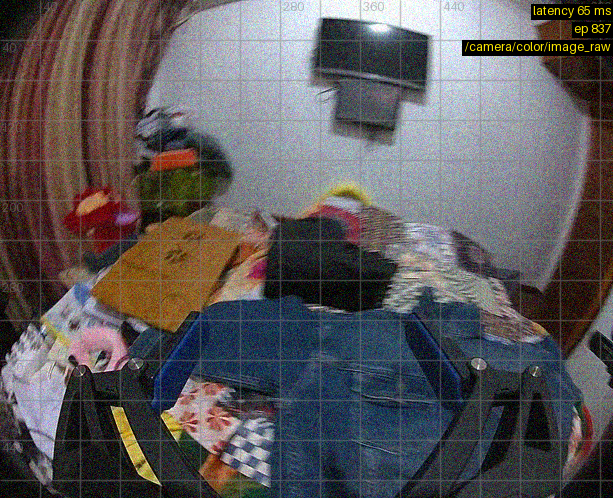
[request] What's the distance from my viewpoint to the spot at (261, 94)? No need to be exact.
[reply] 52 in
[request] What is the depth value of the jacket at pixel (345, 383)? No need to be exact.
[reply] 11 in
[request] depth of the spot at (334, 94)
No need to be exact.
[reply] 49 in
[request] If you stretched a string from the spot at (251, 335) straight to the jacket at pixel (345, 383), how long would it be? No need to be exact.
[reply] 6 in
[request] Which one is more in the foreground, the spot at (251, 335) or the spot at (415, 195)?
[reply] the spot at (251, 335)
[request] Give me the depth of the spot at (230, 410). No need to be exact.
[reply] 9 in
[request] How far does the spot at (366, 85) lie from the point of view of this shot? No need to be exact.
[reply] 44 in
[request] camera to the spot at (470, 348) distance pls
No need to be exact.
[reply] 14 in
